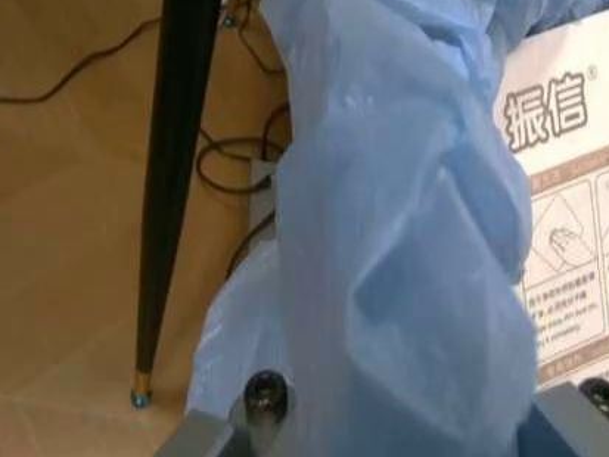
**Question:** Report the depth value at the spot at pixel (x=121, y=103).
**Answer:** Somewhere near 112.3 cm.

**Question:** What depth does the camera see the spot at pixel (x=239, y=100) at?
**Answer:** Looks like 120.0 cm.

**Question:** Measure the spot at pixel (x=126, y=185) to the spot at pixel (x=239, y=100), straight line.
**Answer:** Somewhere around 30.9 cm.

